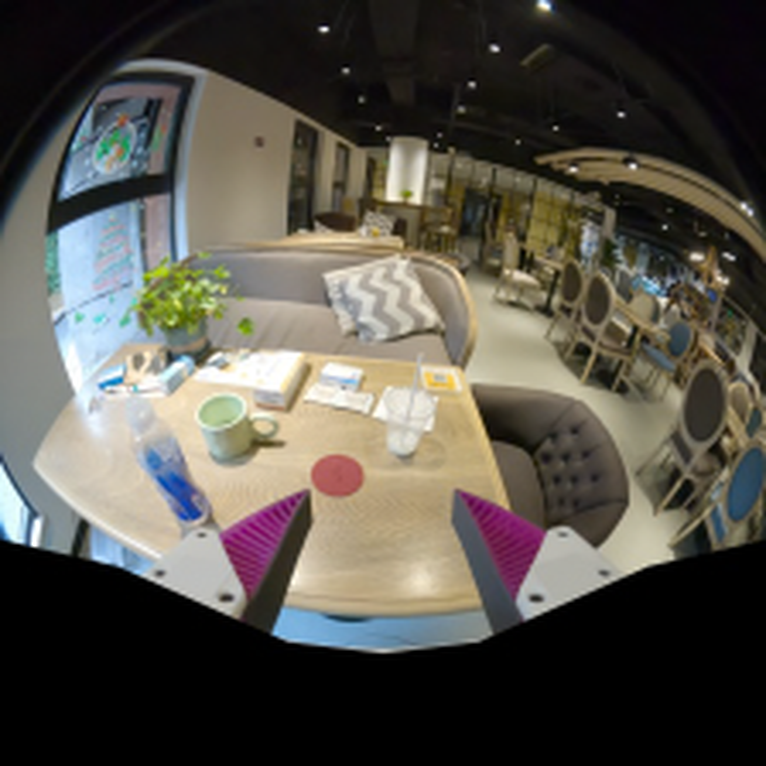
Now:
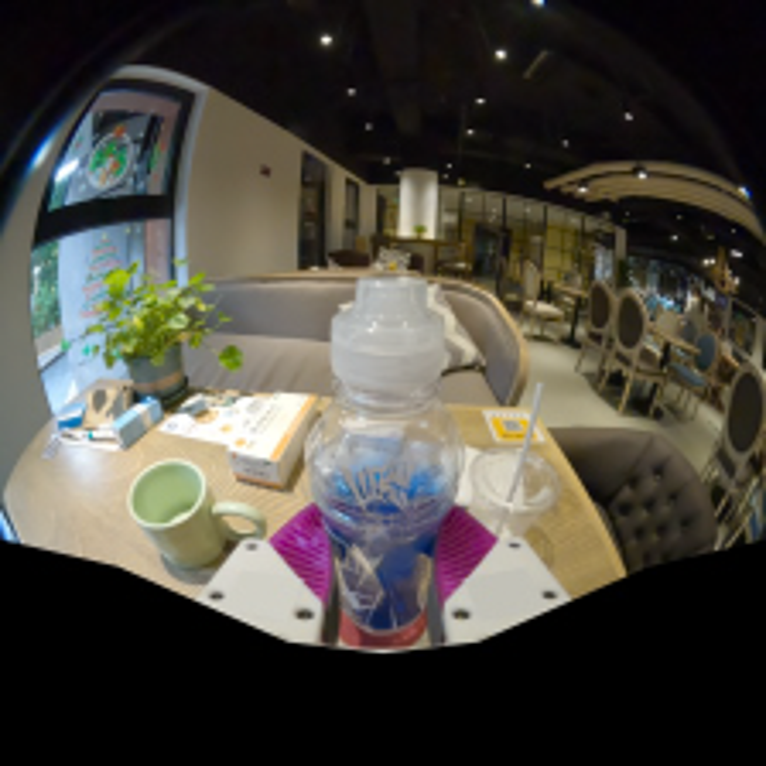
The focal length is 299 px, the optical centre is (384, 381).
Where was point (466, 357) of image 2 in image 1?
[428, 322]
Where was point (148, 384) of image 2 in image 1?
[182, 347]
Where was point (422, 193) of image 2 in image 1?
[411, 159]
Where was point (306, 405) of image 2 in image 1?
[299, 358]
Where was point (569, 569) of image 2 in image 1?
[455, 470]
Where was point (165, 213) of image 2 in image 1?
[166, 189]
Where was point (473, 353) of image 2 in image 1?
[434, 319]
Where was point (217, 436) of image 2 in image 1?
[239, 380]
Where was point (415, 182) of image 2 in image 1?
[405, 149]
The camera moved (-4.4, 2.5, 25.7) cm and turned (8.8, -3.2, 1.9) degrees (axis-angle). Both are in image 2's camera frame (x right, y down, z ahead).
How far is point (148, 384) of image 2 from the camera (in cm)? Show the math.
Same point in image 1: (182, 347)
Lens distortion: too large to triangulate
Depth by eye ≈ 45.1 cm
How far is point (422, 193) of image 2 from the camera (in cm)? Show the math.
Same point in image 1: (411, 159)
Lens distortion: too large to triangulate
Depth by eye ≈ 431.1 cm
